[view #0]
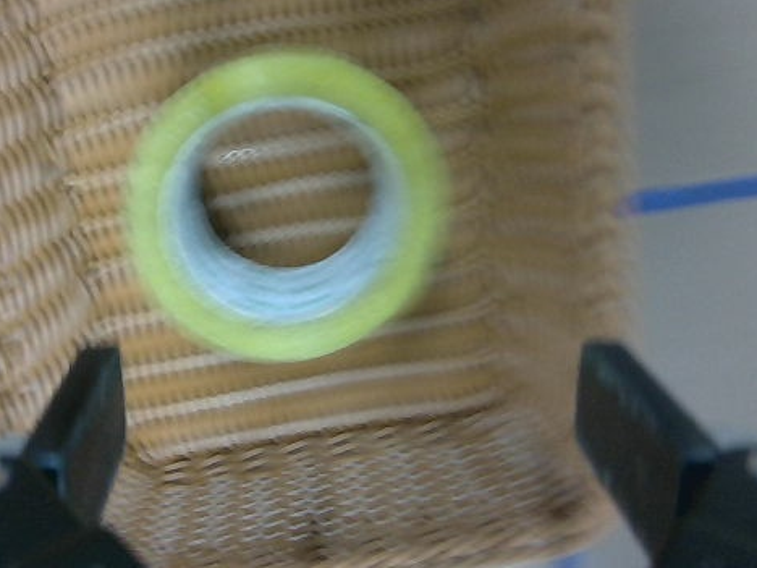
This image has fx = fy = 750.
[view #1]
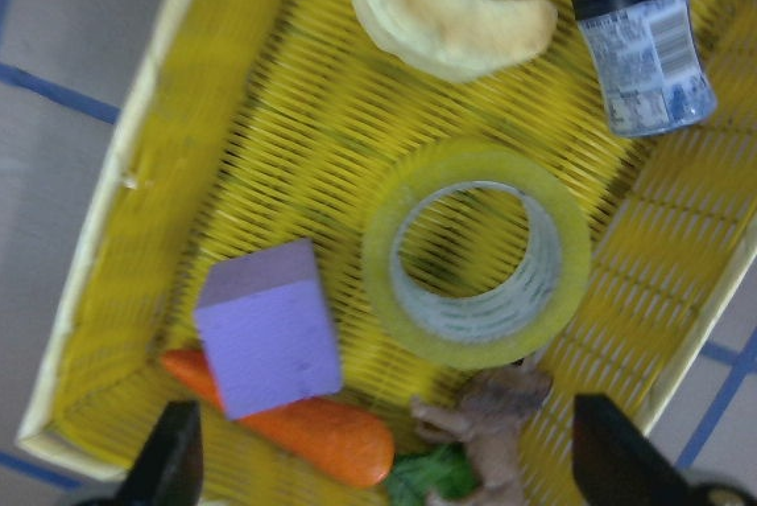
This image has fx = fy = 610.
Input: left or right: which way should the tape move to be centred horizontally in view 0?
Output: right
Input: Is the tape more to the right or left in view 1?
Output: right
